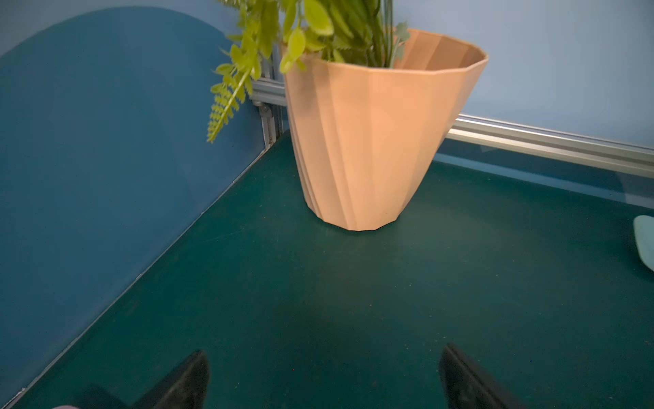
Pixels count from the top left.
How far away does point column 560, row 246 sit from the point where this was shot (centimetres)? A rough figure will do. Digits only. 30
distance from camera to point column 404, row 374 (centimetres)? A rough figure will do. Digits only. 20
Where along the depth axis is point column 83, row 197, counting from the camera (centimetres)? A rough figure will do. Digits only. 22
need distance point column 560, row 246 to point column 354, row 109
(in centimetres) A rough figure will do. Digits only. 33
